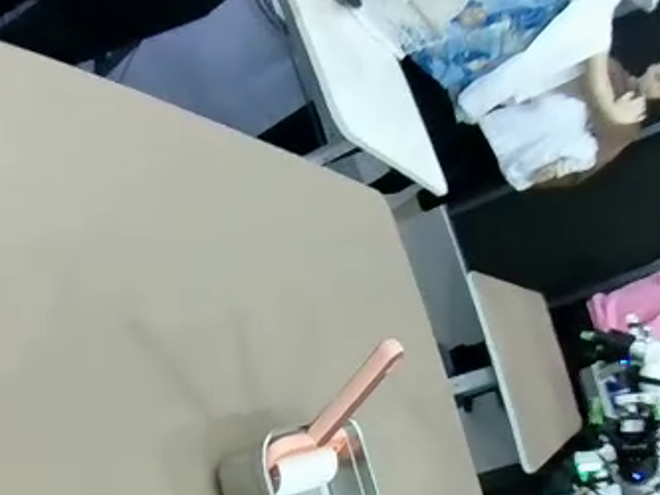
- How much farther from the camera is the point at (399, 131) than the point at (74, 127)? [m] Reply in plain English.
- The point at (399, 131) is farther by 0.95 m.
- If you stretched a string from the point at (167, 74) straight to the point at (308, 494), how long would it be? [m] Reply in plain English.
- It comes to 1.98 m.
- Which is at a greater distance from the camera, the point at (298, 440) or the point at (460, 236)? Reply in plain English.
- Looks like the point at (460, 236).
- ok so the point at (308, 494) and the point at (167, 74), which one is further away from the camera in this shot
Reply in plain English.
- My answer is the point at (167, 74).
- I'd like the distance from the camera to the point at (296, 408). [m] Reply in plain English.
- It's 0.69 m away.
